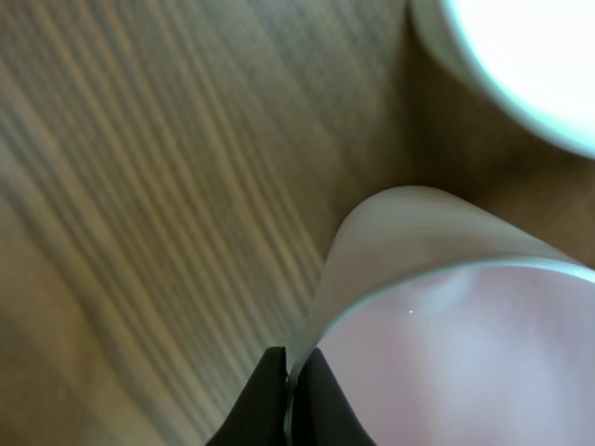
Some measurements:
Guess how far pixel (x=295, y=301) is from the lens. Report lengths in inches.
I'd estimate 6.7 in.
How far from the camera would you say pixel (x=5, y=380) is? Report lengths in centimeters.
20.9 cm or so.
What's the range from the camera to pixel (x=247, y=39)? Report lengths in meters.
It's roughly 0.137 m from the lens.
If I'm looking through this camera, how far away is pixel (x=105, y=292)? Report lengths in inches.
About 7.1 in from the camera.
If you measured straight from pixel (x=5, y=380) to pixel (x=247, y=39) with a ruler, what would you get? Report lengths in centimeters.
~21.2 cm
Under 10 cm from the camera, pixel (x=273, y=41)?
nope
